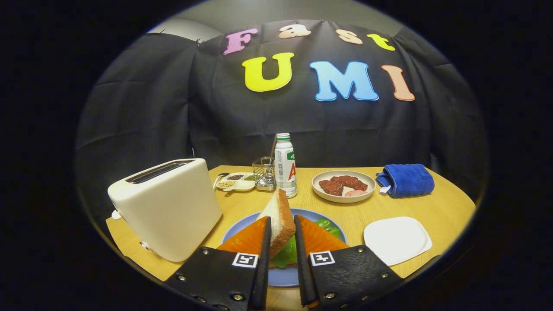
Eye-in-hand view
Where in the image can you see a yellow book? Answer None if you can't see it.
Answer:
None
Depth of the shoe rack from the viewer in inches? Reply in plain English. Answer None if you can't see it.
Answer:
None
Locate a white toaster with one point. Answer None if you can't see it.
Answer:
(168, 207)
